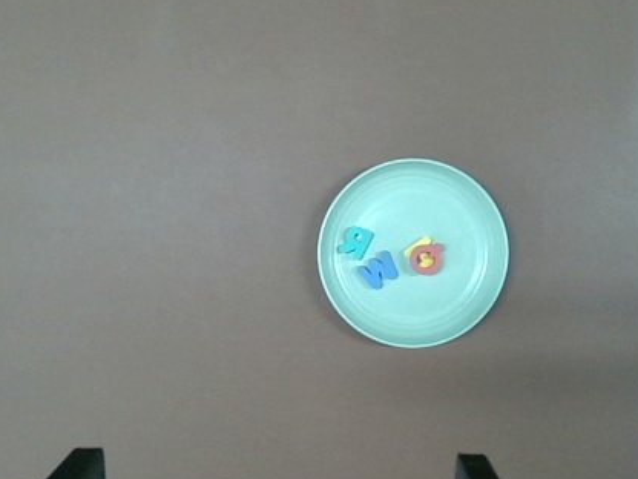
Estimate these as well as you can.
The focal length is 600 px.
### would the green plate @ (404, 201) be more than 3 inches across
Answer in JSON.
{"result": true}

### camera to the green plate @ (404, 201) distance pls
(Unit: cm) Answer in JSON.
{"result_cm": 64.8}

